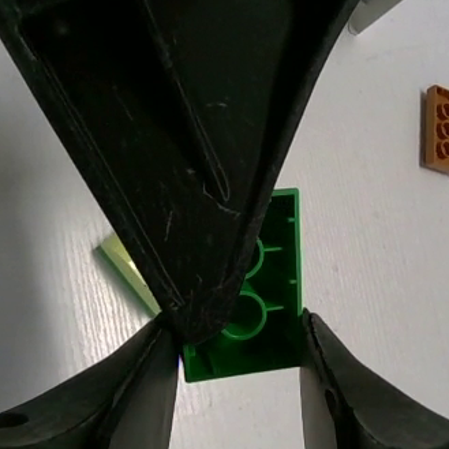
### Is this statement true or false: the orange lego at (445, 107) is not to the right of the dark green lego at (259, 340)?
false

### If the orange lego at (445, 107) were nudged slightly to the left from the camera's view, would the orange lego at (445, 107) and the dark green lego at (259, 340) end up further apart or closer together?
closer together

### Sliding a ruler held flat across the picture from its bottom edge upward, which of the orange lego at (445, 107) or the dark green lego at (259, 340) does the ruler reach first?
the dark green lego

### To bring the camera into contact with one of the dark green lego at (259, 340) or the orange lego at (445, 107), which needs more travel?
the orange lego

